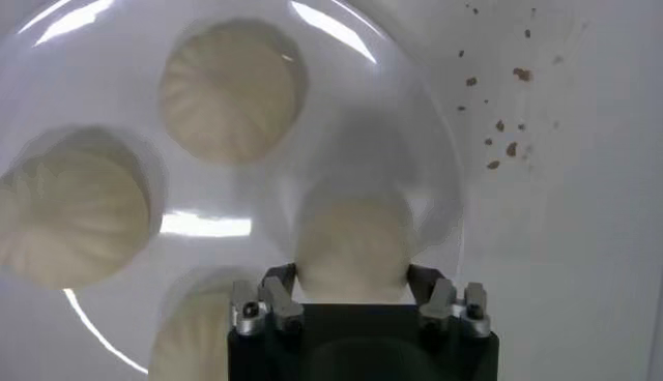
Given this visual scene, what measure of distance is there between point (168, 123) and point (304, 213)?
103 mm

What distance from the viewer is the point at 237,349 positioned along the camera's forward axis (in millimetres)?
135

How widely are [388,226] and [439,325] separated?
8.8 centimetres

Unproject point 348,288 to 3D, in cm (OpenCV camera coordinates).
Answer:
(0.8, 6.1, 21.5)

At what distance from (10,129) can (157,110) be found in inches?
3.22

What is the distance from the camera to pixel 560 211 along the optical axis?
269 millimetres

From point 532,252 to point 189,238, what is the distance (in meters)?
0.262

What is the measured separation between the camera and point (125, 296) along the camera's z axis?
0.230m

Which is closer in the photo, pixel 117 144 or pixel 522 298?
pixel 117 144

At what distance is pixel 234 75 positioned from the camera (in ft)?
0.642

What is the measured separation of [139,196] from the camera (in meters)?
0.215

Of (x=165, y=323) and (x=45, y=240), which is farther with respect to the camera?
(x=165, y=323)

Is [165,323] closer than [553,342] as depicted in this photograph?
Yes

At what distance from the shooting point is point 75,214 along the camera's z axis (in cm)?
19.4

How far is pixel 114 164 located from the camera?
21.2cm

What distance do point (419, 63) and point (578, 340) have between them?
265 mm

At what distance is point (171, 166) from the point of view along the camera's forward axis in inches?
8.85

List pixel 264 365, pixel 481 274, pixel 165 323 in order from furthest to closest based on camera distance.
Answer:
1. pixel 481 274
2. pixel 165 323
3. pixel 264 365

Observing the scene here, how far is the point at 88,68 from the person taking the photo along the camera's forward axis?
8.06 inches

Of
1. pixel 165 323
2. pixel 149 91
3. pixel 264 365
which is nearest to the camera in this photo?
pixel 264 365

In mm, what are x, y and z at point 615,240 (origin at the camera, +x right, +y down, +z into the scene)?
(232, 40, 278)

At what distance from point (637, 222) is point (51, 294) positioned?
0.441m

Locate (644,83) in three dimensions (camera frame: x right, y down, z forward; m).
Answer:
(0.244, -0.085, 0.265)
